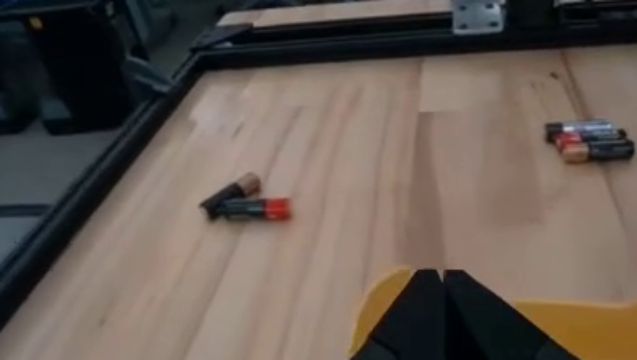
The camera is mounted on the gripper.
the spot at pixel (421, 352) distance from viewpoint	3 in
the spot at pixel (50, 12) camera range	87 in
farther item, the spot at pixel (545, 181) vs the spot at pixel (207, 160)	The spot at pixel (207, 160)
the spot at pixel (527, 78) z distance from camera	19 in
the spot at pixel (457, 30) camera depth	22 in
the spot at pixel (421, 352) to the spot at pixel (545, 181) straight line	13 in
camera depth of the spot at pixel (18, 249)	16 in
